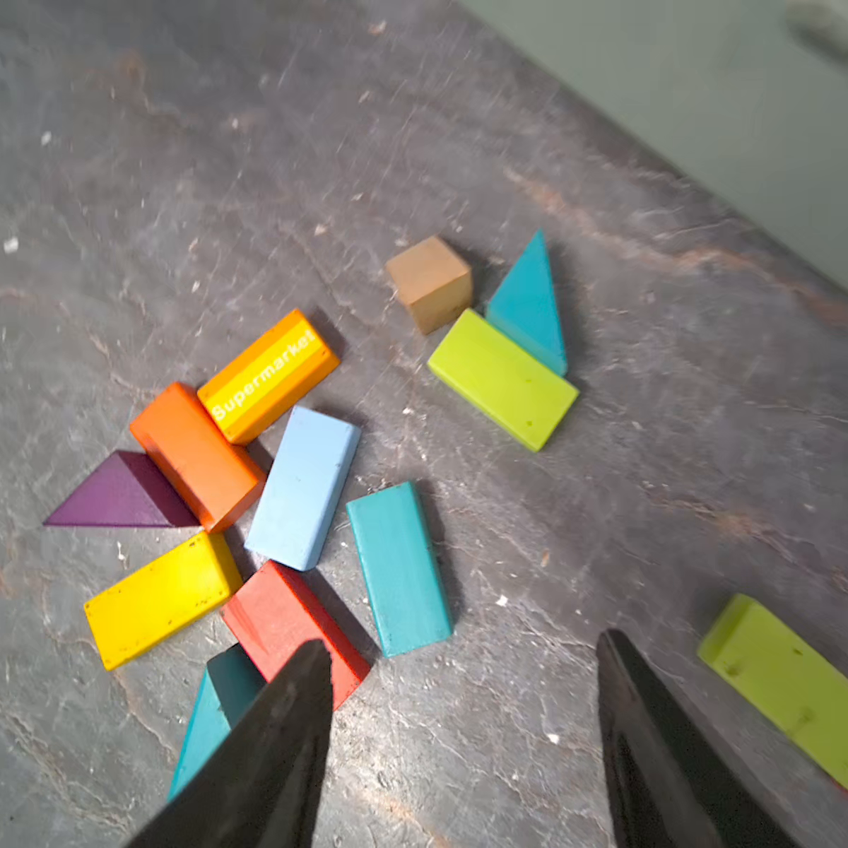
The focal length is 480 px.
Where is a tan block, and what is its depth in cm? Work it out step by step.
Location: (429, 275)
Opposite edges: (401, 302), (465, 263)
Size in pixels = √((465 − 401)² + (302 − 263)²) = 75 px
Physical size ≈ 3.0 cm
Distance = focal length × physical size ÷ size in pixels = 480 × 3.0 ÷ 75 = 19.2 cm
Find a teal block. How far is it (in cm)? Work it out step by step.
Location: (523, 310)
Opposite edges: (485, 315), (555, 302)
Size in pixels = √((555 − 485)² + (315 − 302)²) = 71 px
Physical size ≈ 2.9 cm
Distance = focal length × physical size ÷ size in pixels = 480 × 2.9 ÷ 71 = 19.6 cm
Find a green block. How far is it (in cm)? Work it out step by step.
Location: (768, 663)
Opposite edges: (772, 721), (826, 660)
Size in pixels = √((826 − 772)² + (721 − 660)²) = 81 px
Physical size ≈ 2.9 cm
Distance = focal length × physical size ÷ size in pixels = 480 × 2.9 ÷ 81 = 17.2 cm
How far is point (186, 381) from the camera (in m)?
0.230
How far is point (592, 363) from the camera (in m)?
0.217
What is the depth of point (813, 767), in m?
0.183
